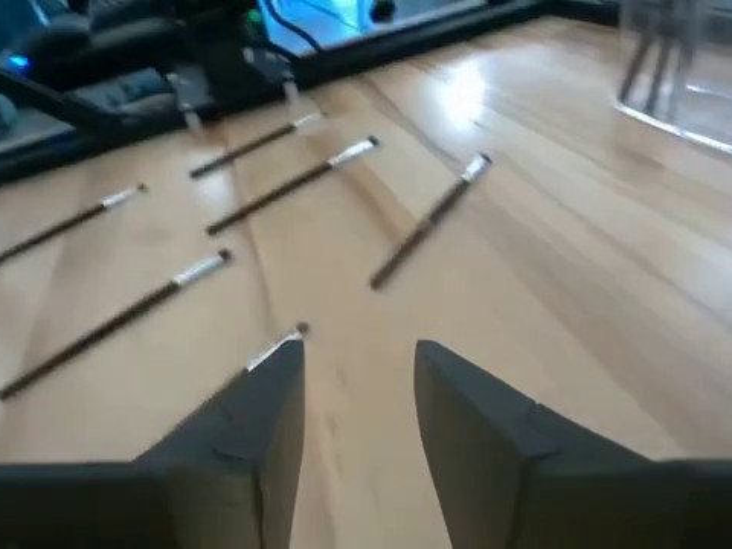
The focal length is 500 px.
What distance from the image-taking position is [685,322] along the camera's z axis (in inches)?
7.89

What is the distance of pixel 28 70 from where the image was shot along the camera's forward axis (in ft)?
2.271

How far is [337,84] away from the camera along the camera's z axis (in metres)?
0.522

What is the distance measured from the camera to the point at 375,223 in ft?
0.965

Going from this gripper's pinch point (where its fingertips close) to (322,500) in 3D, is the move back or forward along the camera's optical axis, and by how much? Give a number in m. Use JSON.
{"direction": "forward", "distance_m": 0.055}

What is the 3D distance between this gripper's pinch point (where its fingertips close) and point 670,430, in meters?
0.117

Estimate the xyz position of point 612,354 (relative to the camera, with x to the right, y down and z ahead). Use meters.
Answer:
(0.091, 0.030, 0.194)

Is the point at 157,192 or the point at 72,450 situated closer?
the point at 72,450

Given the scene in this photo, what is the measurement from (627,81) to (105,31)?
30.32 inches

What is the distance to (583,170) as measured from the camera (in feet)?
0.987

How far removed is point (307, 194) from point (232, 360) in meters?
0.150

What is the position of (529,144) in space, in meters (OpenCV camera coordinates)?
(0.107, -0.086, 0.338)

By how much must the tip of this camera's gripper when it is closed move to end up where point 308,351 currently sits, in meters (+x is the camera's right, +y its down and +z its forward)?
(-0.025, 0.015, 0.110)

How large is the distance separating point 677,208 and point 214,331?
9.32 inches

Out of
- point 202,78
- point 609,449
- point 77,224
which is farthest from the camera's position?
point 202,78

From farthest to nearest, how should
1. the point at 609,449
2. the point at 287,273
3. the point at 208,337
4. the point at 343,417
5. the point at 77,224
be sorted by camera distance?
1. the point at 77,224
2. the point at 287,273
3. the point at 208,337
4. the point at 343,417
5. the point at 609,449

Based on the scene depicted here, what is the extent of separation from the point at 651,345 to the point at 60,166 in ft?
1.743

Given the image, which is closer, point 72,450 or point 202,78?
point 72,450

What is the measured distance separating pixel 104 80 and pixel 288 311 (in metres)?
0.703

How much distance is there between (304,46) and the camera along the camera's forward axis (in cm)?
57.5

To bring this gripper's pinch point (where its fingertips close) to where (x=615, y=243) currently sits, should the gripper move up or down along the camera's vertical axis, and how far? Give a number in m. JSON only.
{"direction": "up", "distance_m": 0.034}

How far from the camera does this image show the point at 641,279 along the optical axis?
223mm

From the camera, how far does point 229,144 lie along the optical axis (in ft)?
1.452

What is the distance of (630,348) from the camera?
0.195m

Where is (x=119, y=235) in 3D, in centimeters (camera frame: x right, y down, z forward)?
(-17.8, -2.8, 34.1)

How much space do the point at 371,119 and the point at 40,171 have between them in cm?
34.6

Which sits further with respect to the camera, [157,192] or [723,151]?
[157,192]
